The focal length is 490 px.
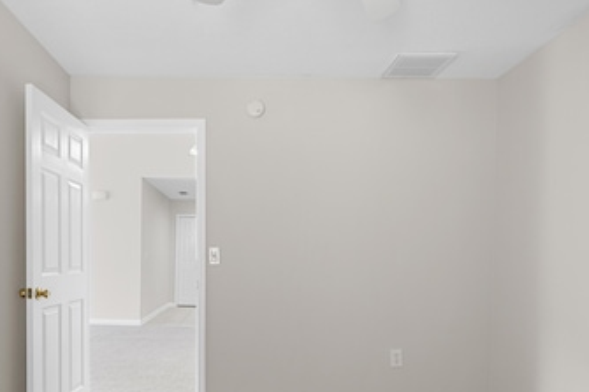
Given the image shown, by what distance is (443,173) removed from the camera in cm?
364

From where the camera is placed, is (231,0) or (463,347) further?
(463,347)

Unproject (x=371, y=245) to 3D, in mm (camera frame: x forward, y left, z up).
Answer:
(3532, -530, -366)

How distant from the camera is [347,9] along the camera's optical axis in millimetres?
2692

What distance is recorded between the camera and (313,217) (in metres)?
3.52

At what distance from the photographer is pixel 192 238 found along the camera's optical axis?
1115cm

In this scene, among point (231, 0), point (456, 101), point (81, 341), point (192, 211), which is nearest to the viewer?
point (231, 0)

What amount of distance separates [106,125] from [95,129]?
0.10 m

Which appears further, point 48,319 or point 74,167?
point 74,167

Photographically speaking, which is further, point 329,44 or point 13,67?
point 329,44

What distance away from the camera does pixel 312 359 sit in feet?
11.1

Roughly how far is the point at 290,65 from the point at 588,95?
5.53ft

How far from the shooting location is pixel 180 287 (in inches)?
421

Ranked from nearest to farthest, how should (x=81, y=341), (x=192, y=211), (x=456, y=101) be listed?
(x=81, y=341) → (x=456, y=101) → (x=192, y=211)

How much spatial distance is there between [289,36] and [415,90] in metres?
1.17

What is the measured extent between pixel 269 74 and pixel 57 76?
4.71ft

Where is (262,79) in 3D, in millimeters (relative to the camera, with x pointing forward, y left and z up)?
(3602, 248, 804)

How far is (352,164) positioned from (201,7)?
5.00 feet

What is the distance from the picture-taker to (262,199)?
3499 millimetres

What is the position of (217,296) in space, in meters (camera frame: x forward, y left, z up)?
(3.37, 0.56, -0.72)

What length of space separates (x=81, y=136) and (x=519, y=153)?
2897mm

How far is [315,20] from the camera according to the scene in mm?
2790

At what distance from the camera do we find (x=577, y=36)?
115 inches
